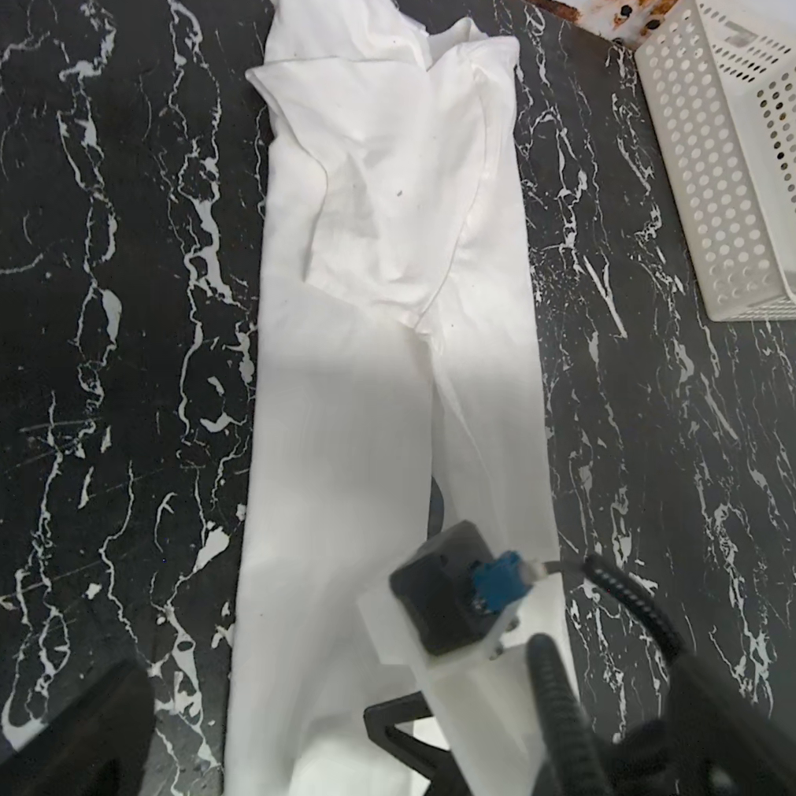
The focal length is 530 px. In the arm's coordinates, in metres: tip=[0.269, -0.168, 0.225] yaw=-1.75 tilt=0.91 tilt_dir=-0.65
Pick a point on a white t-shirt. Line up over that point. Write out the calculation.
White t-shirt: pixel (391, 195)
Where the gripper would land: (203, 612)
Gap right in the image ~ 0.099 m
Gap up in the image ~ 0.263 m
Image right, in the arm's axes = (cos(yaw), sin(yaw)) = (cos(-1.75), sin(-1.75)) = (-0.178, -0.984)
Image up, in the arm's axes = (-sin(yaw), cos(yaw)) = (0.984, -0.178)
Move = gap right * image right + gap up * image up = 0.099 * (-0.178, -0.984) + 0.263 * (0.984, -0.178) = (0.241, -0.144) m
Target = tip + move = (0.269, -0.168) + (0.241, -0.144) = (0.510, -0.312) m
Length of the move = sqrt(0.241**2 + (-0.144)**2) = 0.281 m
Lined up before the move (within 0.02 m)? 0.281 >= 0.02, so no
